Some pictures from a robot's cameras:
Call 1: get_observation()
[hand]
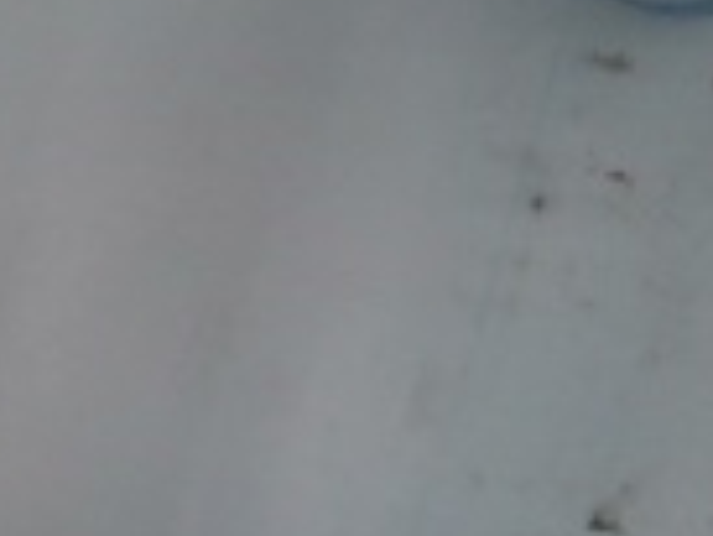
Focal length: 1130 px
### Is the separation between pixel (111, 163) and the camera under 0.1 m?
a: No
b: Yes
a

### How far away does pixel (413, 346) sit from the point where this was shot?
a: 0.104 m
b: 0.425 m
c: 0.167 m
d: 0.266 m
d

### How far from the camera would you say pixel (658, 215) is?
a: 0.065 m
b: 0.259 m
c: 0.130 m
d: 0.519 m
b

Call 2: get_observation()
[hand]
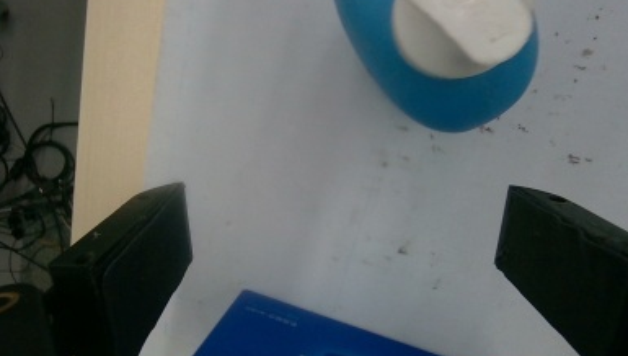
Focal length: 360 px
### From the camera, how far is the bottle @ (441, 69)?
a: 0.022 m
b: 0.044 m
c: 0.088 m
c

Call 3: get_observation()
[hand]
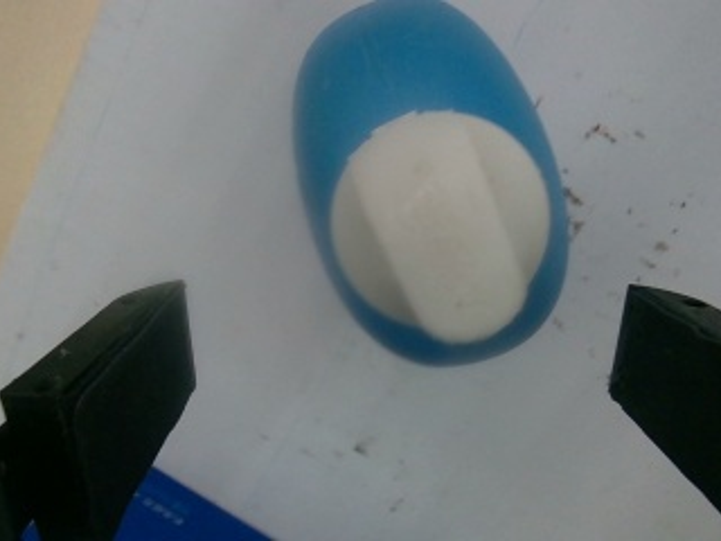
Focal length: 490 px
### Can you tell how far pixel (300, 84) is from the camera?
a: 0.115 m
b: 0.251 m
b

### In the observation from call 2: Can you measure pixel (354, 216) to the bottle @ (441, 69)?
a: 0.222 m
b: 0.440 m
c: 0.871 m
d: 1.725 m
a

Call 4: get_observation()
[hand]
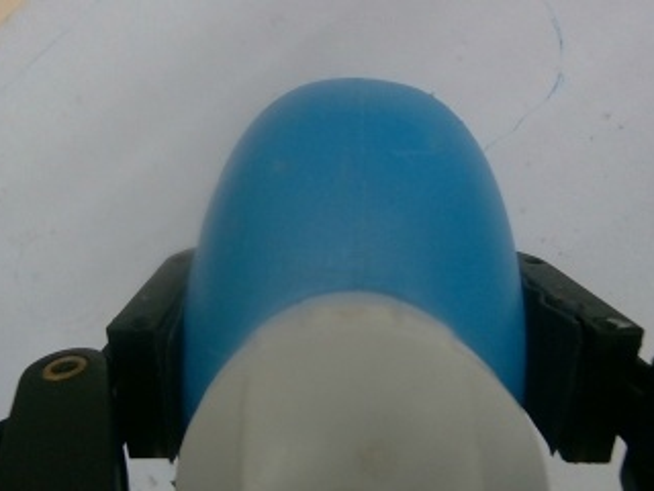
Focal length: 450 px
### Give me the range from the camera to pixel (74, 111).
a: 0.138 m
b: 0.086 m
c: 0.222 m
c

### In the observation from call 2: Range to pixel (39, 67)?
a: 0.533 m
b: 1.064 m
b

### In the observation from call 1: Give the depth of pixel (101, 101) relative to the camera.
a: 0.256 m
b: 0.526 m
a

